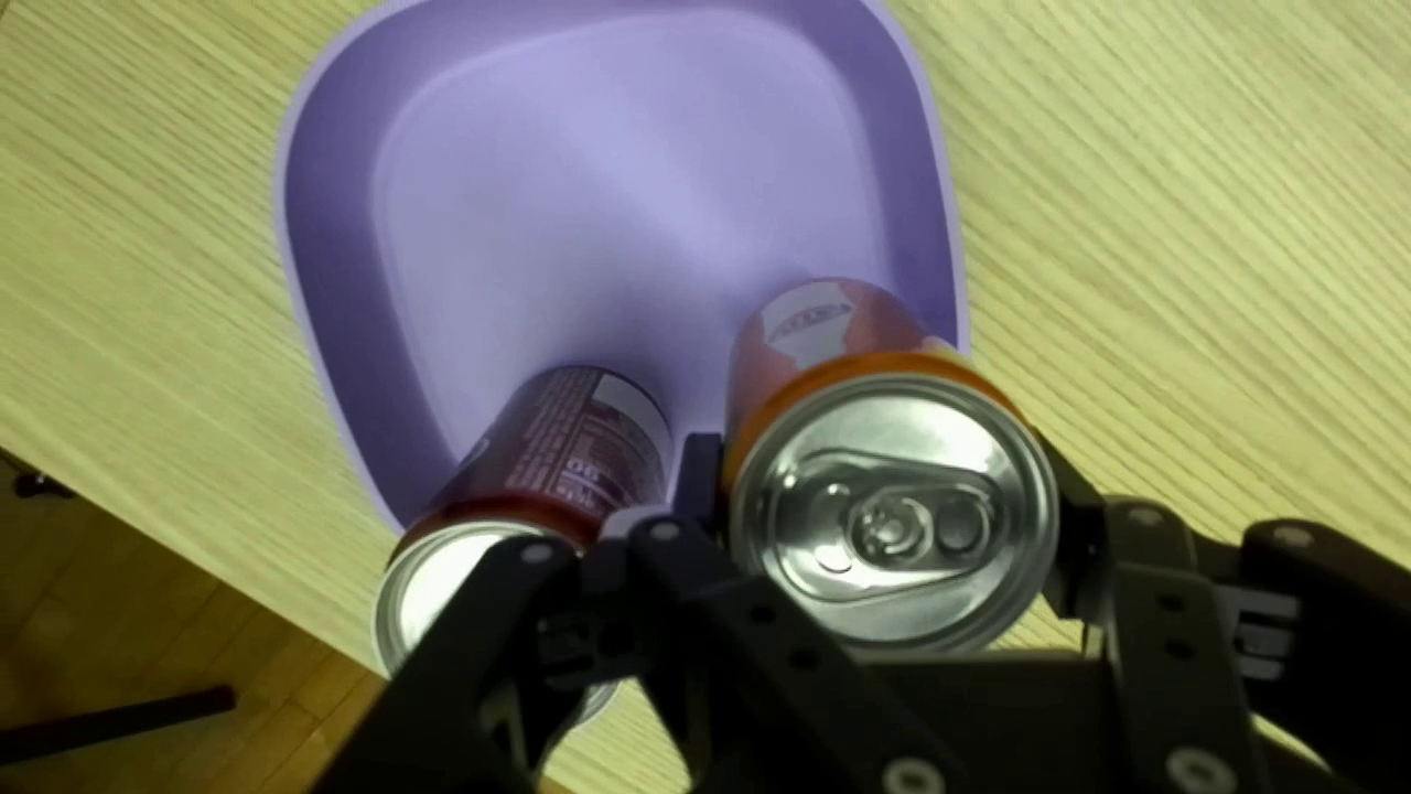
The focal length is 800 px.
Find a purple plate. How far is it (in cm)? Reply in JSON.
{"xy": [575, 169], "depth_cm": 24.1}
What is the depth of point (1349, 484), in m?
0.27
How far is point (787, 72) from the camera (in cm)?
23.1
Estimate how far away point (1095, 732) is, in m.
0.08
